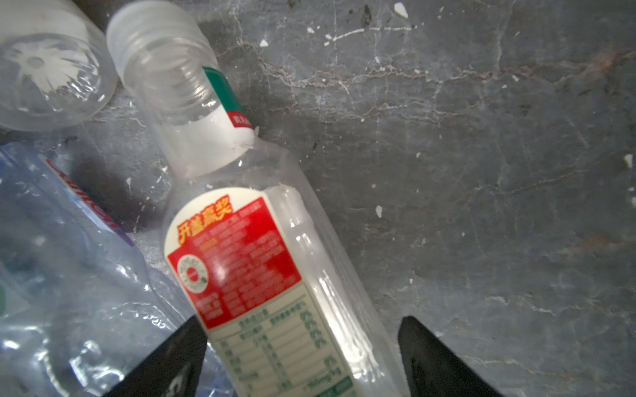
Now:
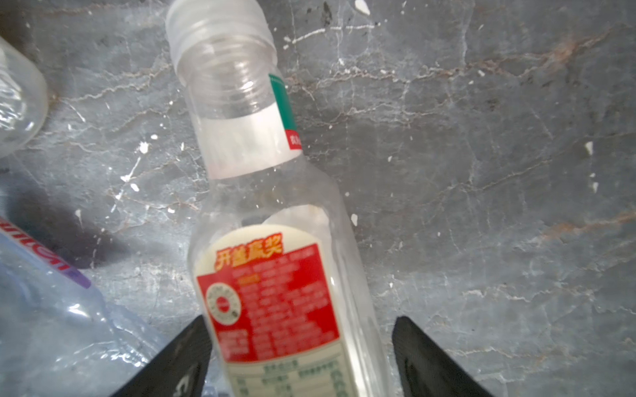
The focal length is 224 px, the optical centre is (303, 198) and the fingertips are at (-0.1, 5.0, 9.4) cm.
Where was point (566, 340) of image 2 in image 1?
[597, 363]
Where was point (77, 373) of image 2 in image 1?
[110, 330]
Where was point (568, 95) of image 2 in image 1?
[607, 105]
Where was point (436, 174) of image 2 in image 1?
[463, 173]
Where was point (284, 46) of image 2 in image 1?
[325, 42]
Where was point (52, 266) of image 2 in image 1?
[105, 223]
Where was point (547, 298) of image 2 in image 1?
[576, 315]
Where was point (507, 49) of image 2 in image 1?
[544, 56]
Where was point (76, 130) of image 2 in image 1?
[135, 107]
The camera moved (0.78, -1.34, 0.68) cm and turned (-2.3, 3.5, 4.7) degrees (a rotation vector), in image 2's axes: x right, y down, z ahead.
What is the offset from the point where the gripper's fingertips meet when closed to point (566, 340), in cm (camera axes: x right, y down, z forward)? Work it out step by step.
Same point in image 1: (597, 363)
Lens distortion: small
Without the rotation = (597, 363) rotated by (2.3, -3.5, -4.7) degrees = (567, 317)
Disparity in y = 317 - 340 = -23 px
Pixels from centre = 317 - 198 = 119 px
Depth = (focal length × move down - pixels from centre × move ahead) / disparity = (224 × (-1.34) - 119 × 0.68) / (-23) = (-300.16 - 80.92) / (-23) = -381.08 / (-23) = 16.6 cm
Right of the camera ≈ 19.6 cm
Down from the camera ≈ 9.8 cm
Offset = (right, down, depth) - fingertips = (19.6, 9.8, 16.6) - (-0.1, 5.0, 9.4) = (19.7, 4.8, 7.2) cm
Would closing now pinch that exact spot? no
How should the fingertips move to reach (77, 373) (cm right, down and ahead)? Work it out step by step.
Same point in image 1: (110, 330)
Lens distortion: small
Without the rotation = (110, 330) rotated by (2.3, -3.5, -4.7) degrees = (102, 341)
Disparity in y = 341 - 373 = -32 px
Pixels from centre = 341 - 198 = 143 px
Depth = (focal length × move down - pixels from centre × move ahead) / disparity = (224 × (-1.34) - 143 × 0.68) / (-32) = (-300.16 - 97.24) / (-32) = -397.4 / (-32) = 12.4 cm
Right of the camera ≈ -12.6 cm
Down from the camera ≈ 9.2 cm
Offset = (right, down, depth) - fingertips = (-12.6, 9.2, 12.4) - (-0.1, 5.0, 9.4) = (-12.5, 4.2, 3.0) cm
Would closing now pinch that exact spot? no
